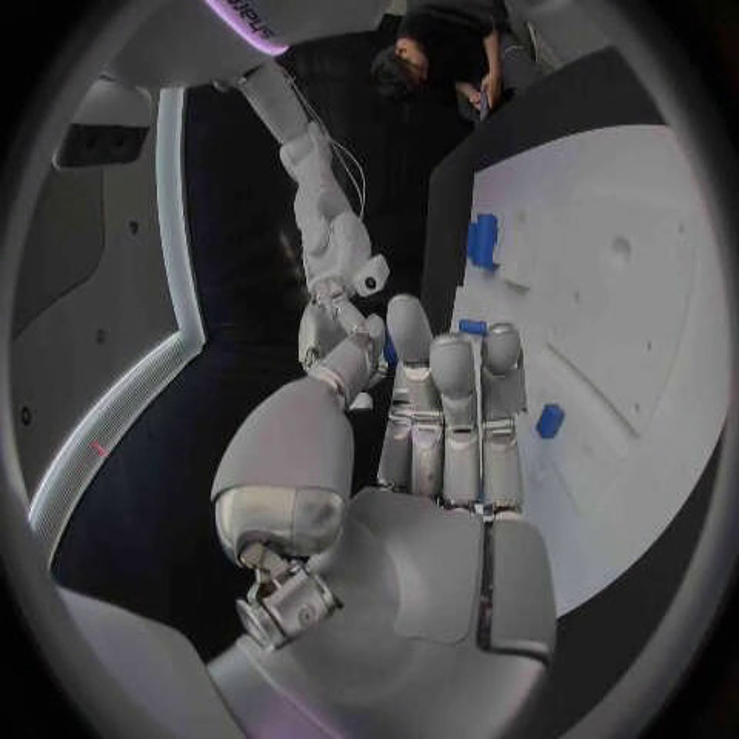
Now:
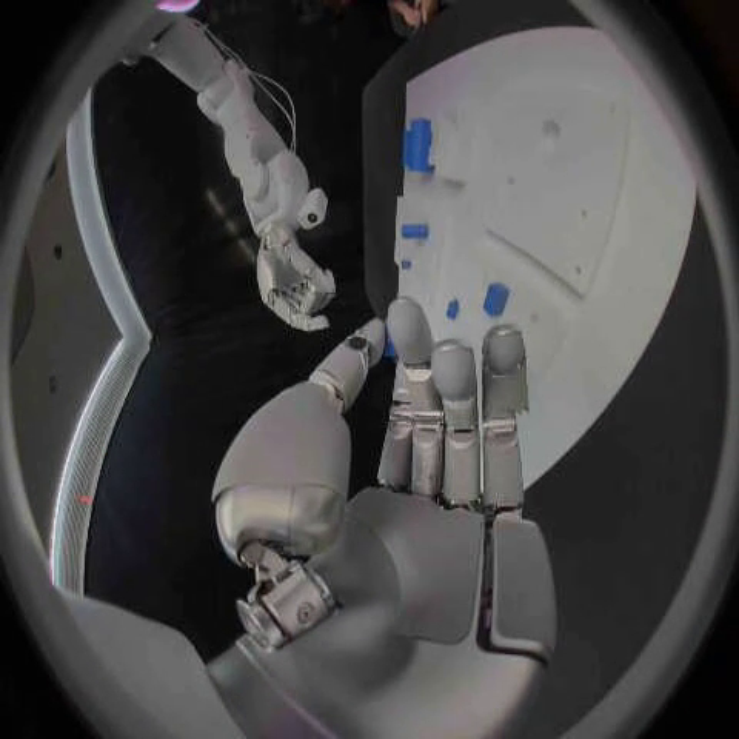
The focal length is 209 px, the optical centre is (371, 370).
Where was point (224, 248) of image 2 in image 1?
[288, 289]
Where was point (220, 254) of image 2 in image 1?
[283, 295]
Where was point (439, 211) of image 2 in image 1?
[499, 312]
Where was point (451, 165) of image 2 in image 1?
[516, 267]
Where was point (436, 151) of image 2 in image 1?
[501, 250]
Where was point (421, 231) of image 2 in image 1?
[478, 329]
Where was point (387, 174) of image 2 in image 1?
[450, 261]
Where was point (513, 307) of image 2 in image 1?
[567, 433]
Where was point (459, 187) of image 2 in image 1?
[522, 291]
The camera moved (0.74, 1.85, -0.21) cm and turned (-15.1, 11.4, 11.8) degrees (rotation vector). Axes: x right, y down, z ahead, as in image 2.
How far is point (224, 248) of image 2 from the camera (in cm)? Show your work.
Match in image 1: (288, 289)
Lens distortion: too large to triangulate
Estimated depth ~ 83.0 cm
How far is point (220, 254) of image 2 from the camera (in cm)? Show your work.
Match in image 1: (283, 295)
Lens distortion: too large to triangulate
Estimated depth ~ 84.6 cm
